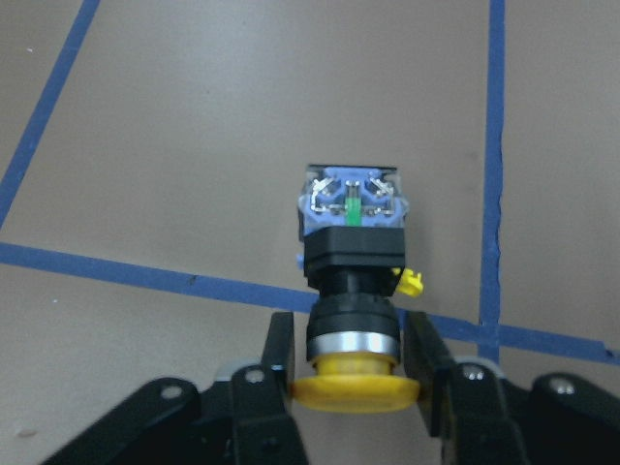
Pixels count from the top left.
How far is the spot at (x=482, y=438) to the spot at (x=500, y=185)?
[A] 17.6 cm [B] 10.6 cm
A
The spot at (x=596, y=57) is how far from the spot at (x=35, y=324)?
[A] 33.0 cm [B] 19.2 cm
A
From the spot at (x=132, y=170), how far is the spot at (x=480, y=240)?
[A] 4.8 cm [B] 17.7 cm [C] 9.3 cm
B
how far away is the spot at (x=500, y=185) from the camera in this shot
[A] 13.5 cm [B] 23.4 cm
B
Who's closer to the camera, the spot at (x=596, y=57) or the spot at (x=132, y=170)?
[A] the spot at (x=132, y=170) [B] the spot at (x=596, y=57)
A
What's the depth of the spot at (x=113, y=288) in this frame?
[A] 20.6 cm [B] 3.1 cm [C] 10.9 cm [D] 5.8 cm
A
Tell me the distance from the camera to the spot at (x=480, y=240).
[A] 22.3 cm [B] 4.8 cm [C] 10.4 cm
A
Could you figure out which of the spot at (x=35, y=324) and the spot at (x=482, y=438) is farther away?
[A] the spot at (x=482, y=438) [B] the spot at (x=35, y=324)
B
